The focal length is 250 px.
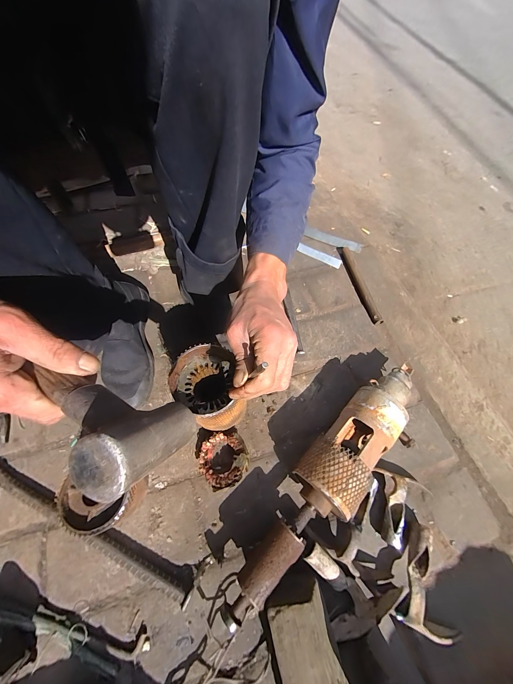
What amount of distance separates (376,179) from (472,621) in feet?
5.010

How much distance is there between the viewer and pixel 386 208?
45.03 inches

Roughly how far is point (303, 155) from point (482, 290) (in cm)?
94.1

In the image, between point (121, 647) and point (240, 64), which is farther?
point (121, 647)

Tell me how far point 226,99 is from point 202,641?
2.108 feet

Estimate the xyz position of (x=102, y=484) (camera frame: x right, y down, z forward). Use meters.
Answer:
(-0.086, 0.080, 0.142)

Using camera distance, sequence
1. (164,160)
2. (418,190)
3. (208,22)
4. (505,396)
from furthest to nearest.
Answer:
1. (418,190)
2. (505,396)
3. (164,160)
4. (208,22)

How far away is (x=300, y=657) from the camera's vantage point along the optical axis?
29.5 cm

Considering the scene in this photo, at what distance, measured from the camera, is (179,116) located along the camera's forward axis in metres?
0.211

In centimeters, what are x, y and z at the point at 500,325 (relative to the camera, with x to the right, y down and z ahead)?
(80.8, -5.5, 84.2)

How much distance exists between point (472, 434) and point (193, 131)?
0.673 meters

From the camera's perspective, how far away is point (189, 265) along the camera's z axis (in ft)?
1.207

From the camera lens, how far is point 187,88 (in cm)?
19.2

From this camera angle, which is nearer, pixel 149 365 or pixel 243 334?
pixel 243 334

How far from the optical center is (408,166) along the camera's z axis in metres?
1.329

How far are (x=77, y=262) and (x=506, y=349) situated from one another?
3.730ft

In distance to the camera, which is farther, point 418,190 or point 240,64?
point 418,190

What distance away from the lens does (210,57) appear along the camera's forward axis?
0.575ft

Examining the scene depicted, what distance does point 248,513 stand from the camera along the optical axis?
428mm

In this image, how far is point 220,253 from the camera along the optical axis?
33.0cm

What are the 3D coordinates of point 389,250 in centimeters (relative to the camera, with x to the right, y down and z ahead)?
(52.5, -36.3, 100.5)

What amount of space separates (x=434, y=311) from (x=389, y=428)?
648 mm

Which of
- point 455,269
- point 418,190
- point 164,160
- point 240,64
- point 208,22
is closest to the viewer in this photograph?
point 208,22
